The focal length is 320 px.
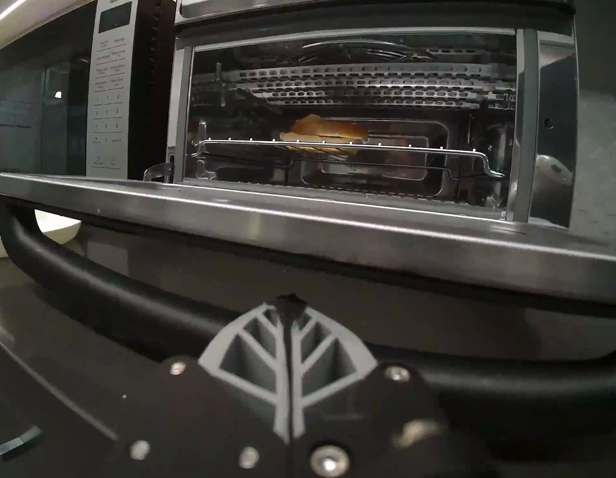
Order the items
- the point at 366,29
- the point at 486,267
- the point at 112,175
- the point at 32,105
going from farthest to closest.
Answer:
the point at 32,105
the point at 112,175
the point at 366,29
the point at 486,267

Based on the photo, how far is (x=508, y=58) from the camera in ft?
0.782

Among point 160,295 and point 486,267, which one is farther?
point 160,295

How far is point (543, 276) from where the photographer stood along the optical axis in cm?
7.8

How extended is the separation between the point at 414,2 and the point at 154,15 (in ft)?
0.976

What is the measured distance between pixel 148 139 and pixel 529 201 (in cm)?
39.8

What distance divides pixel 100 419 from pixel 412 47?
1.148 ft

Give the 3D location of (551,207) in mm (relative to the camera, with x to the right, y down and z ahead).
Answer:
(194, -23, 232)

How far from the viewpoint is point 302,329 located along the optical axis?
101mm

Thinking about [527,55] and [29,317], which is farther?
[527,55]

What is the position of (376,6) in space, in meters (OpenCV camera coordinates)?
(0.062, -0.203, 0.248)

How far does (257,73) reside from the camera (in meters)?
0.357

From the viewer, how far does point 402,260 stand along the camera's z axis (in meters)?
0.089

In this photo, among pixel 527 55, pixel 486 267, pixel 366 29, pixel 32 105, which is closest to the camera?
pixel 486 267

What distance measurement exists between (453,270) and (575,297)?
3.4 centimetres

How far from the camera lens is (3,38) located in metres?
1.009

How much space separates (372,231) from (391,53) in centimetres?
28.8

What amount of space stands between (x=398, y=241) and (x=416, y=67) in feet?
0.982

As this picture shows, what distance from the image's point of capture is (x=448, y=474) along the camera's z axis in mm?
49

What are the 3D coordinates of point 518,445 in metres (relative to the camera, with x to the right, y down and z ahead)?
(0.078, 0.077, 0.103)

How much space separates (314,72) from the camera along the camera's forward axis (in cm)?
34.1

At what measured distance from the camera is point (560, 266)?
0.076 meters

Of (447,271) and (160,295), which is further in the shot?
(160,295)
